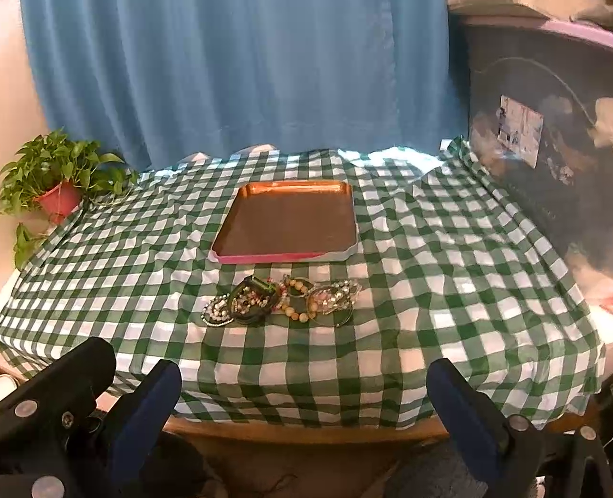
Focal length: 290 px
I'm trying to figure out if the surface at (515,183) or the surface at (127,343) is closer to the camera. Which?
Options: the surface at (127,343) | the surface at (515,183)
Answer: the surface at (127,343)
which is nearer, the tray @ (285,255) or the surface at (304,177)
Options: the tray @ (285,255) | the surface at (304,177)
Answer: the tray @ (285,255)
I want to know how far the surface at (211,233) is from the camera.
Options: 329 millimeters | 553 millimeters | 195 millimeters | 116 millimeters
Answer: 553 millimeters
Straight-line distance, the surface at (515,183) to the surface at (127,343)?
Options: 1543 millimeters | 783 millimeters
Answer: 783 millimeters
